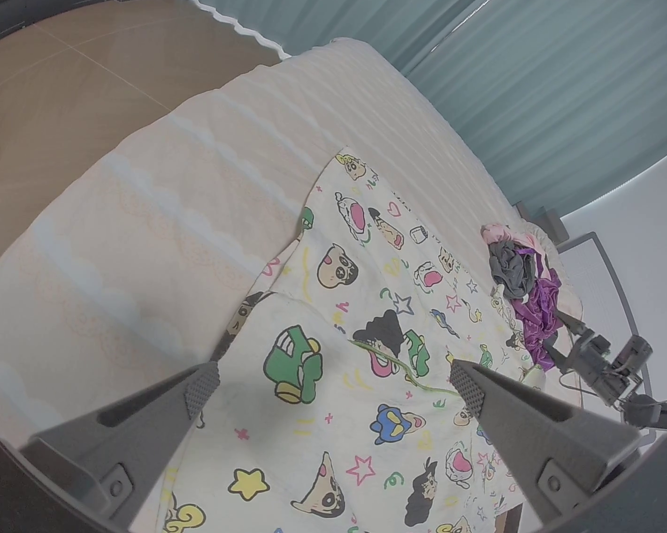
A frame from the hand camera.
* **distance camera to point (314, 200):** 23.5 centimeters.
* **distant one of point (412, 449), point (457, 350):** Point (457, 350).
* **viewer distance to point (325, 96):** 35.9 centimeters.
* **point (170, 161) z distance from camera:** 16.4 centimeters.
